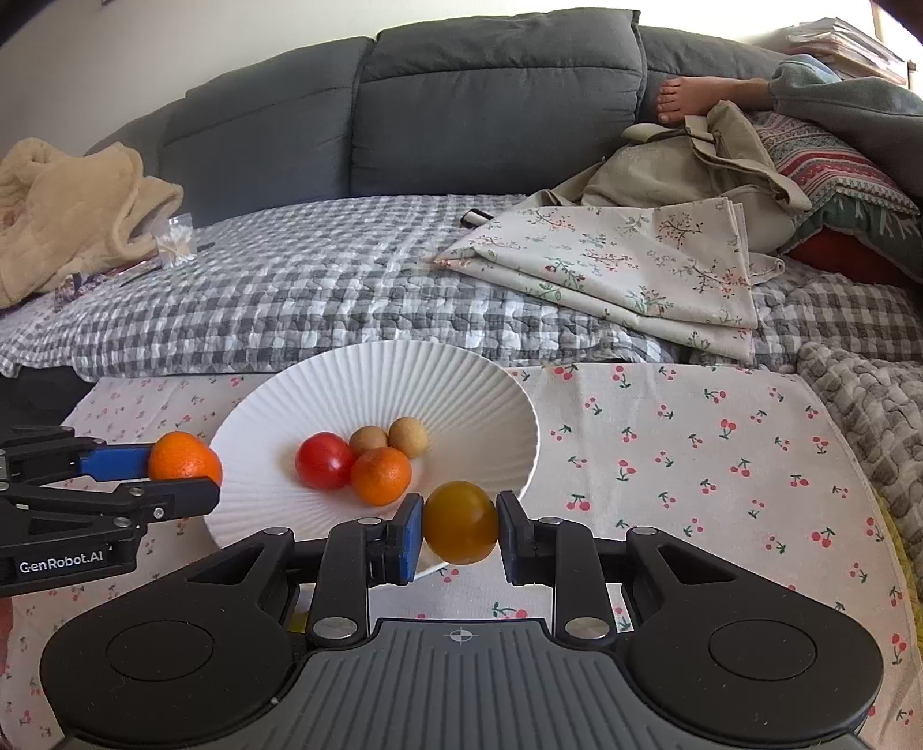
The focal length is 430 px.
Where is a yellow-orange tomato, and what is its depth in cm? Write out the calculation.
Pixel: (460, 522)
Edge pixels: (460, 481), (460, 565)
Size in the image = 565 - 481 = 84 px
Actual size ~ 2.6 cm
Distance = focal length * actual size / size in the image = 430 * 2.6 / 84 = 13.3 cm
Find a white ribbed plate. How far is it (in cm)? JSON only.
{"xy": [346, 381], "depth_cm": 32.3}
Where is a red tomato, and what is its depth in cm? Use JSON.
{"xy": [325, 460], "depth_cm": 25.4}
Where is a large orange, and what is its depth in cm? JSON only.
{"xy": [183, 456], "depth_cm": 17.2}
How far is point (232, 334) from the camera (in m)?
0.393
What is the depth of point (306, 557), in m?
0.085
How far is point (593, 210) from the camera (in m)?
0.482
